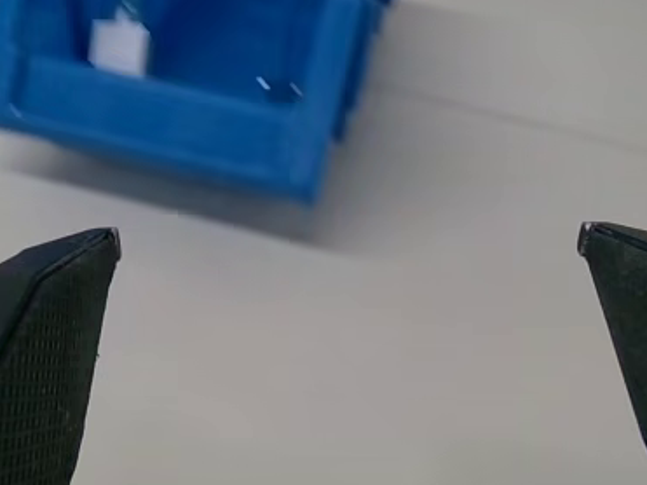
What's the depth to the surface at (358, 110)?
289 mm
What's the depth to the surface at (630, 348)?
94 mm
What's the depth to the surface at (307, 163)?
212 mm
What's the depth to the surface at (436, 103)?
302 mm
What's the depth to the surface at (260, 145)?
214 mm
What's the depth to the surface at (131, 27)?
267 mm
